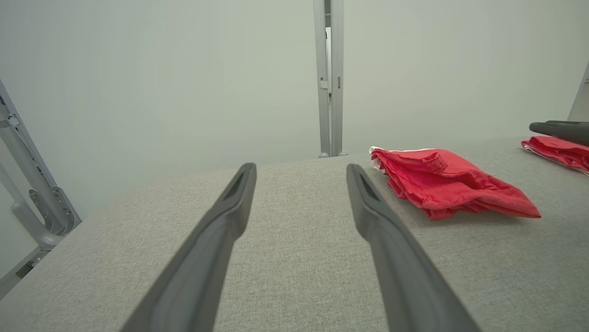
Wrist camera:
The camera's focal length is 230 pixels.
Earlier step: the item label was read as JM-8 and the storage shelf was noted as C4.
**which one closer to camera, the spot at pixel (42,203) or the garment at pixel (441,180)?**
The garment at pixel (441,180)

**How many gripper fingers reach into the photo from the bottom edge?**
Two

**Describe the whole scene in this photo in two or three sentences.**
Two grey gripper fingers reach over a pale, speckled surface with a crumpled red cloth lying to the right. More red fabric and a dark object are at the right edge. Metal posts stand behind the surface in front of pale, plain walls.

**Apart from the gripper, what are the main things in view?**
Red cloths, a pale surface, metal posts, a dark object at the right edge, pale walls

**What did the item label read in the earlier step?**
JM-8

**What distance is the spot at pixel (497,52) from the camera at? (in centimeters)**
Around 71.1 centimeters

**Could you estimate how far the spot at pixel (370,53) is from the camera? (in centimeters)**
Around 68.4 centimeters

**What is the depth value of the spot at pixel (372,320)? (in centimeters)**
Around 19.6 centimeters

